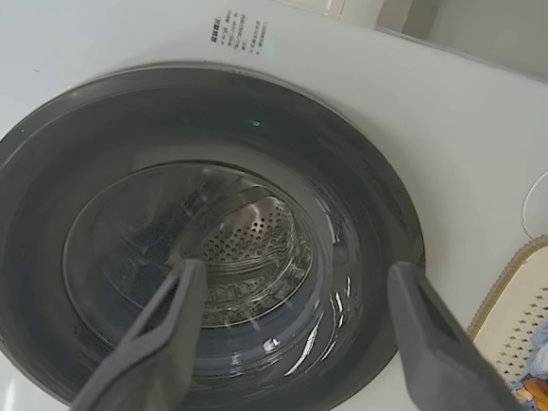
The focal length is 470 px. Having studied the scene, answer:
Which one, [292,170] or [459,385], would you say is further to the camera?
[292,170]

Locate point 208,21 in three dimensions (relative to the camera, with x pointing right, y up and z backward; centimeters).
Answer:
(-5.4, 15.1, -38.3)

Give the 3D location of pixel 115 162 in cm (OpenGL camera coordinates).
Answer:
(-13.9, 3.8, -41.4)

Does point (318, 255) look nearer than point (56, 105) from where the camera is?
No

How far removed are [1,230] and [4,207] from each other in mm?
26

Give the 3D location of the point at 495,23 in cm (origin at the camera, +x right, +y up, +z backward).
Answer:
(39.0, 32.3, -81.8)

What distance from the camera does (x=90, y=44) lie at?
0.385m

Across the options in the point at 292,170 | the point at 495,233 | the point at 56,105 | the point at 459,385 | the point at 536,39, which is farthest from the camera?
the point at 536,39

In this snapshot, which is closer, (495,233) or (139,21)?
(139,21)

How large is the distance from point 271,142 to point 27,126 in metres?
0.195

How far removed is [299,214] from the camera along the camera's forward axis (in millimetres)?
481

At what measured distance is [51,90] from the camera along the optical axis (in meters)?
0.399

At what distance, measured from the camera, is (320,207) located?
45.6 cm

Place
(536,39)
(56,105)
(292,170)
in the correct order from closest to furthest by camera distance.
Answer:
(56,105) < (292,170) < (536,39)

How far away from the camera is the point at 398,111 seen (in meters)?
0.429

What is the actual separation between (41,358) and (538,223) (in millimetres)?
547

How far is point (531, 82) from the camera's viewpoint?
1.396 ft

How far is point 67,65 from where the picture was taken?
0.391 metres

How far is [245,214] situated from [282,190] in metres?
0.082

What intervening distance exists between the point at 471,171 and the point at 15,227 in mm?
434

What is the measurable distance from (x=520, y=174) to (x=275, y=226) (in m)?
0.259

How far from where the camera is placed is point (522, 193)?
0.478m

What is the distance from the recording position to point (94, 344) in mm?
527
